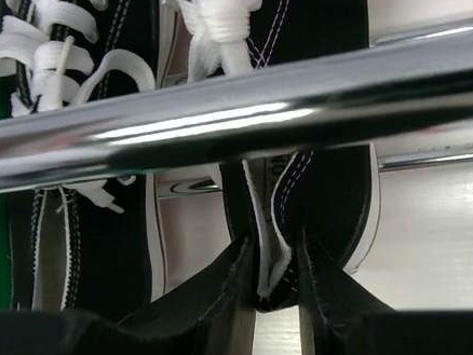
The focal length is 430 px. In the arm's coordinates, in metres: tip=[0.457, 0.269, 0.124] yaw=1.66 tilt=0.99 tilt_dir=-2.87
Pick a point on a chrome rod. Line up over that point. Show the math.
Chrome rod: pixel (377, 83)
Going straight down, the gripper lands at: (277, 238)
Gap right in the picture ≈ 0.041 m
Gap up in the picture ≈ 0.029 m
Picture right, in the arm's axes = (cos(yaw), sin(yaw)) = (cos(1.66), sin(1.66)) = (-0.089, 0.996)
Picture up, in the arm's axes = (-sin(yaw), cos(yaw)) = (-0.996, -0.089)
Move = gap right × picture right + gap up × picture up = 0.041 × (-0.089, 0.996) + 0.029 × (-0.996, -0.089) = (-0.033, 0.038) m
New position = tip + move = (0.457, 0.269) + (-0.033, 0.038) = (0.424, 0.307) m
Length of the move = √((-0.033)² + 0.038²) = 0.050 m
Lined up before the move (within 0.02 m)? 0.050 ≥ 0.02, so no
